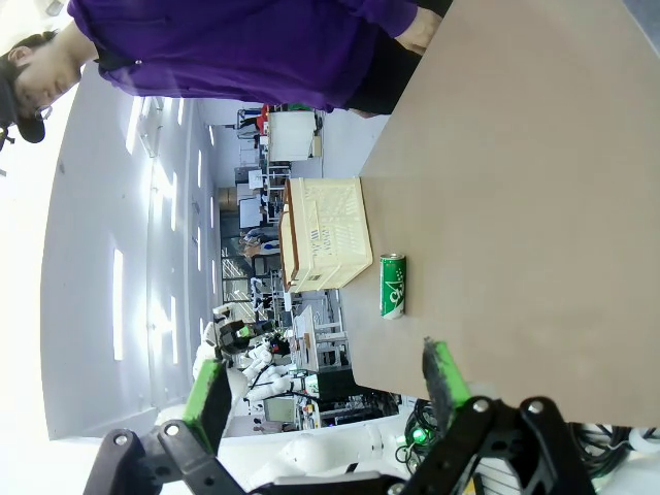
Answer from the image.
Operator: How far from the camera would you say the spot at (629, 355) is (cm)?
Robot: 25.1 cm
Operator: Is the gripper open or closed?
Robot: It is open
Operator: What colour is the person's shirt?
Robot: purple
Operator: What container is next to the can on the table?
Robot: basket
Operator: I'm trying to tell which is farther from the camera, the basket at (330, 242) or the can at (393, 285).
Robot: The basket
